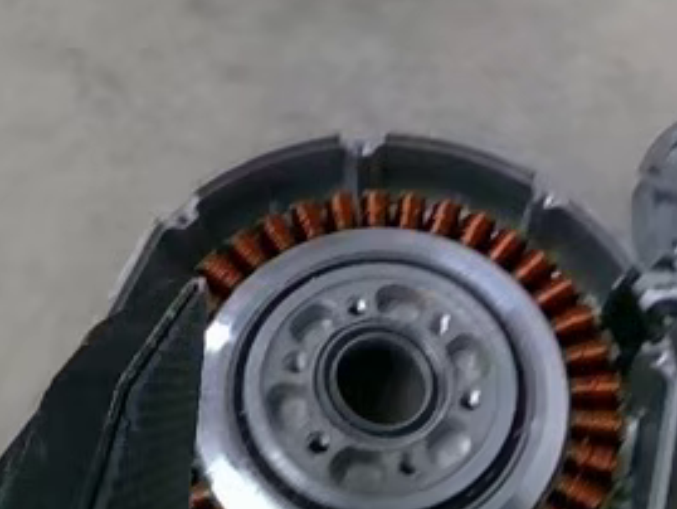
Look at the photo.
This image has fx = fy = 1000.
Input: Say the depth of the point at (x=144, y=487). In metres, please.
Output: 0.082
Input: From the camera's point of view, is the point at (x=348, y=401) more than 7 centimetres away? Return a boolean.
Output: True
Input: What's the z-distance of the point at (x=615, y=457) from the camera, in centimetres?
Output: 15.2
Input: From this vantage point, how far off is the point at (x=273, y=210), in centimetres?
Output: 17.4
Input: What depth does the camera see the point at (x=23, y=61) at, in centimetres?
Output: 22.1
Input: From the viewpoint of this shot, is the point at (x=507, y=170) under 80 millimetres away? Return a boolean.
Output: False
